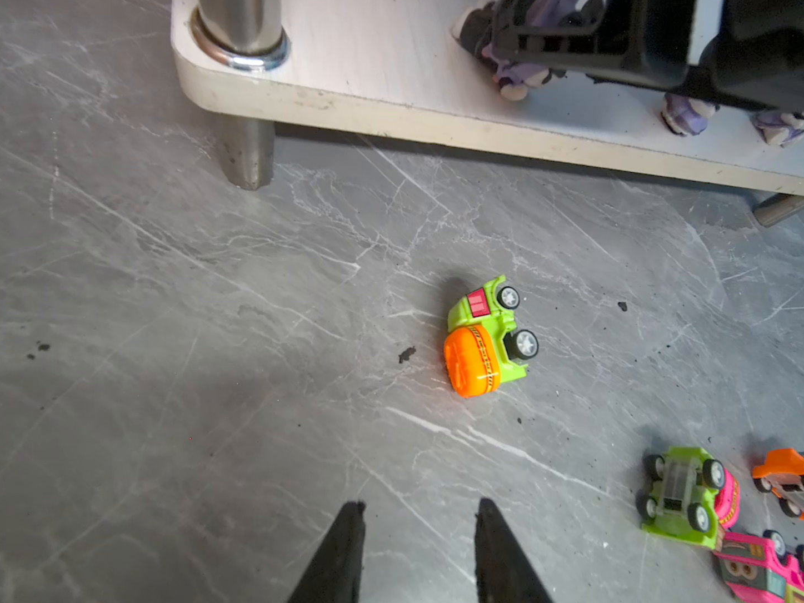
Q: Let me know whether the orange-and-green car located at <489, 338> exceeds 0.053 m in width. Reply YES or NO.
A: NO
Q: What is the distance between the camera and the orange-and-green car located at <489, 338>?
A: 0.169 m
